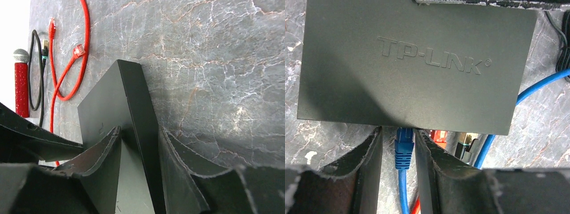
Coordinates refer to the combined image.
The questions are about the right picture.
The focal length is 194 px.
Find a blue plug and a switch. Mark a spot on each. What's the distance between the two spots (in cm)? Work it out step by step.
Blue plug: pixel (403, 149), depth ~ 14.1 cm
Switch: pixel (414, 67), depth ~ 12.3 cm
Gap across the image ~ 5.7 cm
Depth gap = 14.1 - 12.3 = 1.8 cm
Straight-line distance = sqrt(gap across the image**2 + depth gap**2) = sqrt(5.7**2 + 1.8**2) = 6.0 cm
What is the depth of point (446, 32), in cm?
12.6
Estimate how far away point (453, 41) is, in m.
0.13
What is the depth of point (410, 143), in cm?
14.2
